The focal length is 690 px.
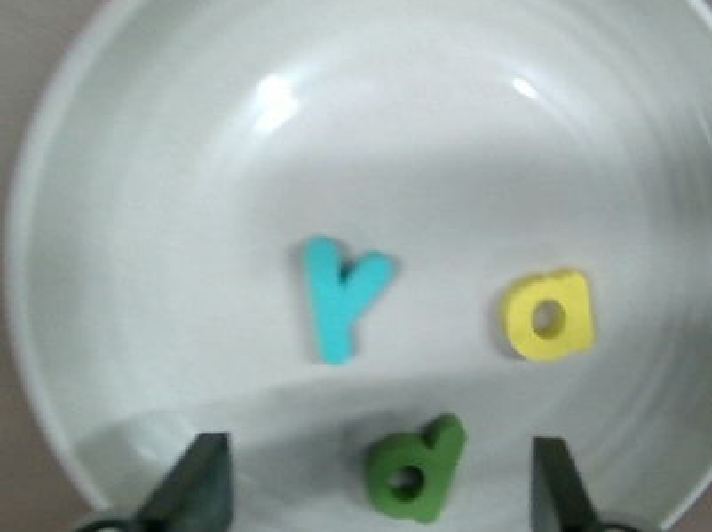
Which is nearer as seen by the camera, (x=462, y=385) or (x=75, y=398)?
(x=75, y=398)

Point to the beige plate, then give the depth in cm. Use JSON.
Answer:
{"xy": [389, 18], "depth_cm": 17.4}

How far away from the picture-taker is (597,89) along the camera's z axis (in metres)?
0.179

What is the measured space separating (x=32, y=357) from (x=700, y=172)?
177 millimetres

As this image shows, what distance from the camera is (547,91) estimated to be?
0.592 feet

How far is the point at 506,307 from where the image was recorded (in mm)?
192

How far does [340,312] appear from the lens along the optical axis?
189mm

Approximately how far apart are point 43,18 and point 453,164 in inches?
4.41

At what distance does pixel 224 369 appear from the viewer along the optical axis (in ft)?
0.640

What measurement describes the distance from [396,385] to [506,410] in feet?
0.112

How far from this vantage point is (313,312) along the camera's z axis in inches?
7.45

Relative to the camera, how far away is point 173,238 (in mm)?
184

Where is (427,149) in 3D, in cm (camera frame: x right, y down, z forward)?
(1.9, -3.2, 18.4)

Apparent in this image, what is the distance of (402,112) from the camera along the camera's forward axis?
7.15 inches

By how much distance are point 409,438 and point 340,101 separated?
0.318 ft

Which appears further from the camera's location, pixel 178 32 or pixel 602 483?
pixel 602 483

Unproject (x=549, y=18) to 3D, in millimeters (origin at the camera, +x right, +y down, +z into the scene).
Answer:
(51, -65, 172)

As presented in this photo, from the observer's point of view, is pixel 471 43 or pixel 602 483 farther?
pixel 602 483
